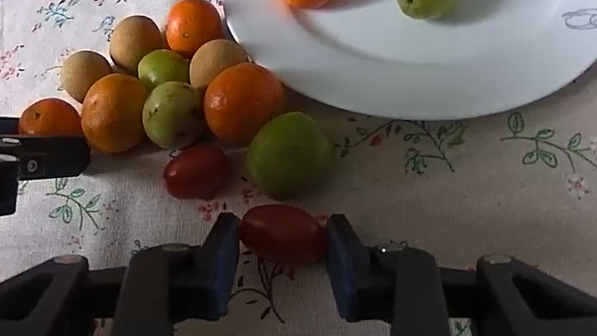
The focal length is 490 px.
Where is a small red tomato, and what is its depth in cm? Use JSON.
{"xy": [283, 242], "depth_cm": 14.5}
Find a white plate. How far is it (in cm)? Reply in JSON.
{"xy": [419, 75], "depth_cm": 19.5}
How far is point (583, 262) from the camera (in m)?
0.14
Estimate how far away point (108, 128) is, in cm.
20.4
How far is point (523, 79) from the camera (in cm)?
17.7
